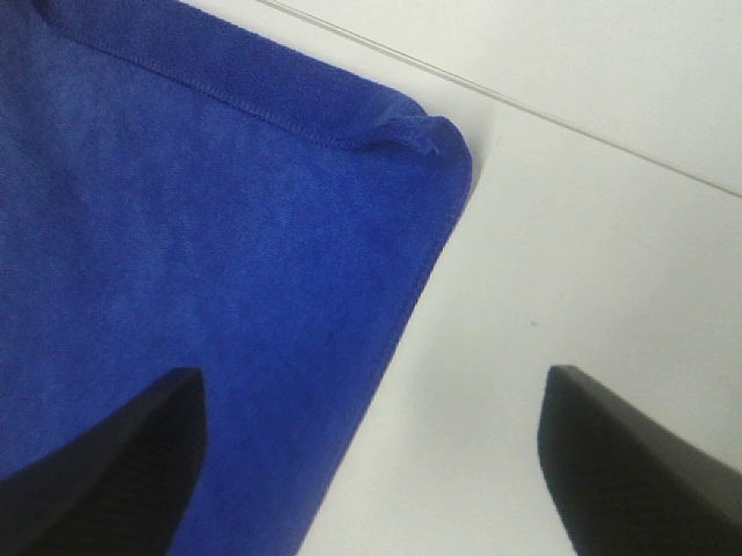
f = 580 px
**Fingertips to the royal-blue towel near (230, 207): how far? (Unit: centimetres)**
18.2

